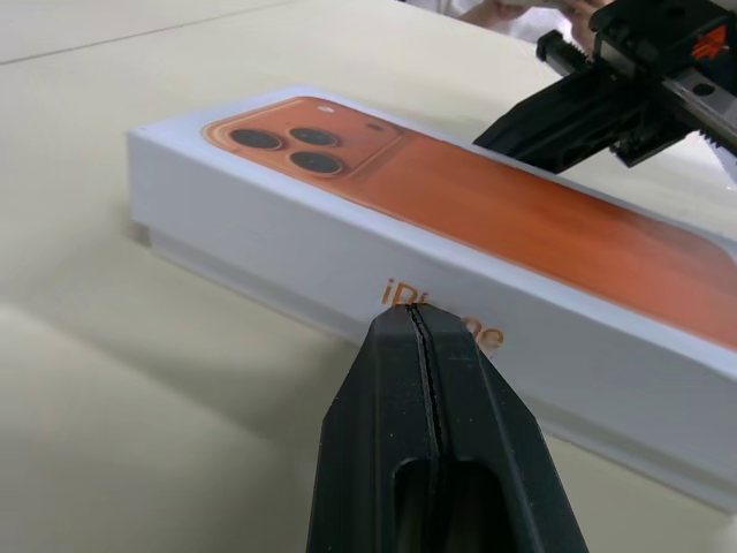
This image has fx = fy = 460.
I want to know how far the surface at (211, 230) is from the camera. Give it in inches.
~4.5 in.

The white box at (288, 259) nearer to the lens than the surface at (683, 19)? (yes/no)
Yes.

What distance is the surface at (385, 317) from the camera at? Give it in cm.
~8.8 cm.

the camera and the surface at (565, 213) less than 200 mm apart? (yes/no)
Yes.

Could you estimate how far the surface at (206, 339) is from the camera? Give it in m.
~0.114 m.

